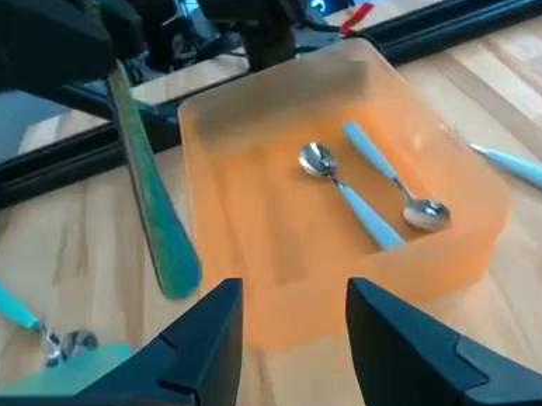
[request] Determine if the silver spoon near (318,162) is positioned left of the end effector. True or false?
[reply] False.
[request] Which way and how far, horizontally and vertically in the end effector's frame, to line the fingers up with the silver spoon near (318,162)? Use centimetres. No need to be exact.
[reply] It's 4 centimetres to the right and 3 centimetres down in the gripper's frame.
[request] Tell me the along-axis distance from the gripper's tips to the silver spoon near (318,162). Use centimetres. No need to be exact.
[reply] Still 30 centimetres.
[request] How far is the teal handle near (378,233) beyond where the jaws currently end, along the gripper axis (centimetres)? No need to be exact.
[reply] About 22 centimetres, forward only.
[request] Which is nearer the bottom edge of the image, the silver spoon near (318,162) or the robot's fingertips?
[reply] The robot's fingertips are nearer the bottom of the image than the silver spoon near (318,162).
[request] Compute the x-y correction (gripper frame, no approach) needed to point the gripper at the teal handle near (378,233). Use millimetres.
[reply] The sideways and vertical offset from the gripper's axis to the teal handle near (378,233) is 73 millimetres to the right and 67 millimetres down.
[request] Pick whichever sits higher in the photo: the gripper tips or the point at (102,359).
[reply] In the photo, the gripper tips appear higher than the point at (102,359).
